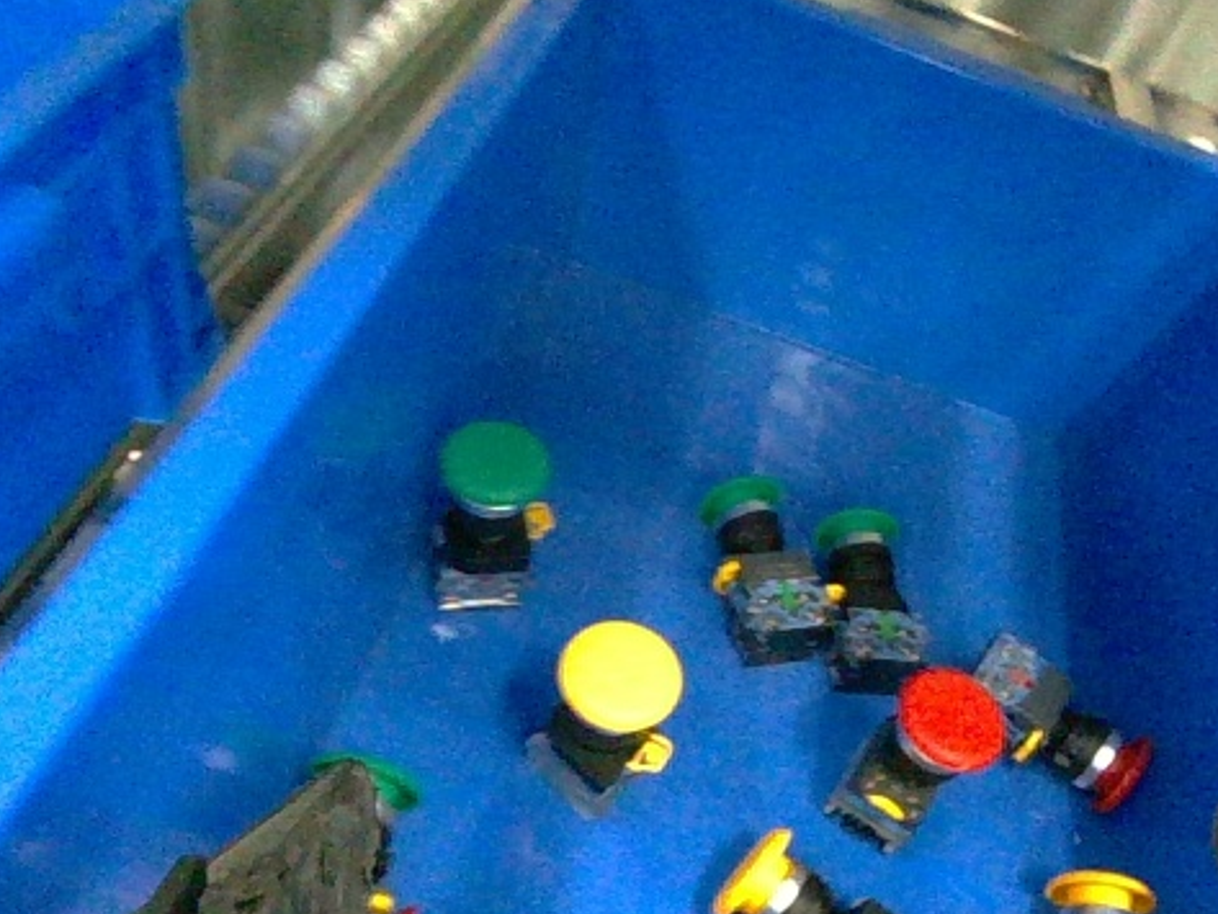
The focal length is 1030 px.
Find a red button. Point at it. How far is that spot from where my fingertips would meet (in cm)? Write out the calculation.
Where the fingertips would meet: at (785, 788), depth ≈ 10.2 cm
Red button: at (951, 722), depth ≈ 35.3 cm
Ahead = object depth − fingertip depth = 35.3 − 10.2 = 25.1 cm
Right of the fingertips ≈ 7.9 cm
Down from the fingertips ≈ 3.0 cm
Distance = √(ahead² + right² + down²) = √(25.1² + 7.9² + 3.0²) = 26.5 cm
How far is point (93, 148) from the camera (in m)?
0.307
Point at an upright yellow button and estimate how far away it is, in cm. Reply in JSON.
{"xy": [621, 678], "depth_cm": 32.3}
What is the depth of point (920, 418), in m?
0.565
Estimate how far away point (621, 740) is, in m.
0.335
